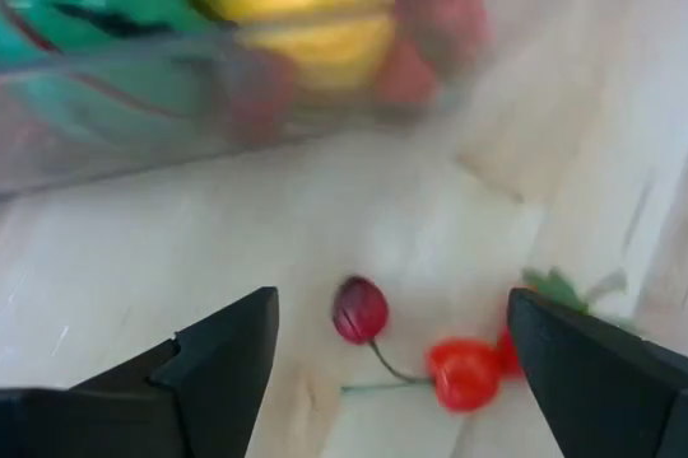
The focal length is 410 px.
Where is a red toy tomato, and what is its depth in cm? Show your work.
Position in the image: (463, 360)
Endpoints: (454, 338), (477, 407)
Apparent span = sqrt((477 - 454)^2 + (407 - 338)^2) = 73 px
Actual span: about 2.4 cm
Distance = focal length * actual span / apparent span = 410 * 2.4 / 73 = 13.5 cm
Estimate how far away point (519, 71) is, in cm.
17.1
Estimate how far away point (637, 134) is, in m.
0.171
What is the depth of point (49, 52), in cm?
11.5
